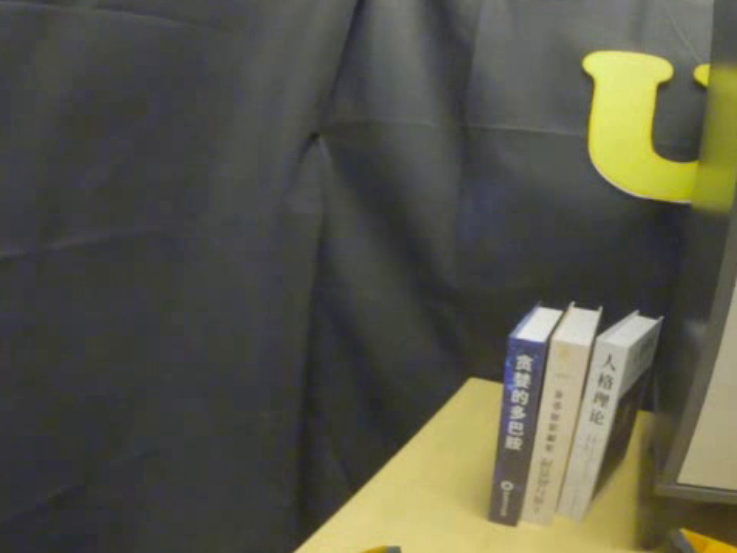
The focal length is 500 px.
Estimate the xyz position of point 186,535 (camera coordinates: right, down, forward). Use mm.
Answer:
(-410, 548, 812)

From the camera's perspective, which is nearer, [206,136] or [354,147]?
[206,136]

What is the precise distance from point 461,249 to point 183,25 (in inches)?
28.60

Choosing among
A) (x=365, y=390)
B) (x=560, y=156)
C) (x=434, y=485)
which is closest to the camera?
(x=434, y=485)

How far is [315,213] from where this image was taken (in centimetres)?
101.9

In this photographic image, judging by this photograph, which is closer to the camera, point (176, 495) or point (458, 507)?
point (458, 507)

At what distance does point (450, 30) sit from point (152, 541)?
1.304m

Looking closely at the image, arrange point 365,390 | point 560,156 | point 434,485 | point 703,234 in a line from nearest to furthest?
point 703,234 < point 434,485 < point 560,156 < point 365,390

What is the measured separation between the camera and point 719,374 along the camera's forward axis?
0.372 m

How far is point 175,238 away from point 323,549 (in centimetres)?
56.4

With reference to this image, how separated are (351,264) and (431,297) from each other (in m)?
0.188

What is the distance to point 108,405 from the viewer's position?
70.0cm

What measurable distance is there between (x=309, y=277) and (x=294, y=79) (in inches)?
17.84

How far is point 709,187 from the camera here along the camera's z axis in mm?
479

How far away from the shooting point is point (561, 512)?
21.69 inches

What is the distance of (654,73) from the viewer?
30.20 inches

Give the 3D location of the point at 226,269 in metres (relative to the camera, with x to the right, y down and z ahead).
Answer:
(-0.259, -0.016, 0.866)

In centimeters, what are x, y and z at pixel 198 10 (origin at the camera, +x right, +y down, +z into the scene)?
(-33.3, -50.0, 69.3)

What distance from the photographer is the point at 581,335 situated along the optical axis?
510 mm

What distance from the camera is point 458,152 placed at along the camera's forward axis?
961mm

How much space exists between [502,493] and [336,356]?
614 millimetres

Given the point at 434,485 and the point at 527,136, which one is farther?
the point at 527,136

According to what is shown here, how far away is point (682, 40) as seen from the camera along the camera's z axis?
741mm
